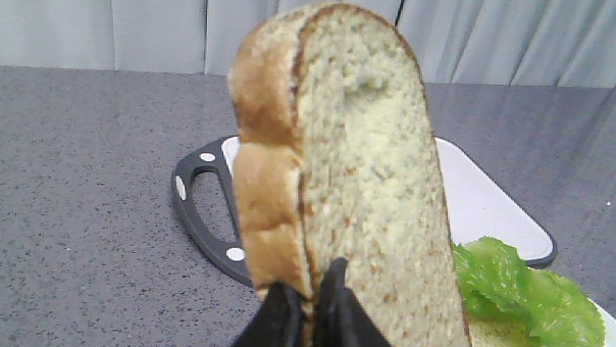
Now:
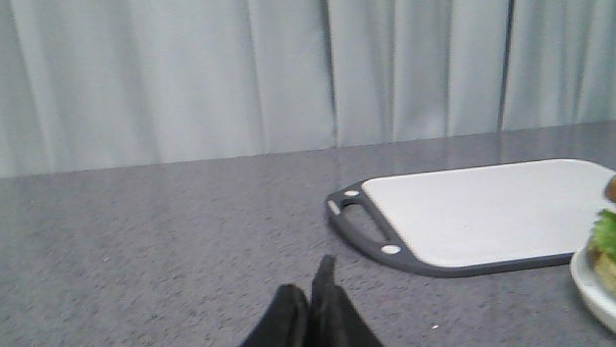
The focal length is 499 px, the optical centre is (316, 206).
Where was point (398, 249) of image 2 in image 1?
[243, 255]
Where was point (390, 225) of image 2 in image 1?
hidden
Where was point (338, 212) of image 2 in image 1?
[184, 195]
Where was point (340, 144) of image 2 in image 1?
[207, 71]
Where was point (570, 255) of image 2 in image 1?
hidden
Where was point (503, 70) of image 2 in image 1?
[394, 15]
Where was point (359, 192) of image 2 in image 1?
[217, 156]
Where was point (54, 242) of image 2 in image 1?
out of view
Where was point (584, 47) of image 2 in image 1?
[477, 5]
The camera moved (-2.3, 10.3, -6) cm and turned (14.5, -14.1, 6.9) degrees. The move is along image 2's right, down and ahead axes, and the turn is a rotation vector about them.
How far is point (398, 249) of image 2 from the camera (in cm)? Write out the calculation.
Same point in image 1: (243, 255)
Lens distortion: small
With the camera's turn undone = (243, 255) rotated by (-14.5, 14.1, -6.9) degrees = (381, 390)
Parallax in y = 390 - 249 = 141 px
Pixels from centre = 390 - 206 = 184 px
Depth = (focal length × move down - pixels from centre × move ahead) / parallax = (499 × 10.3 - 184 × (-6)) / 141 = (5139.7 - (-1104)) / 141 = 6243.7 / 141 = 44.3 cm
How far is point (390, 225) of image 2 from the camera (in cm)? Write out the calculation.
Same point in image 1: hidden, so can't triangulate
Depth by eye ≈ 49.5 cm
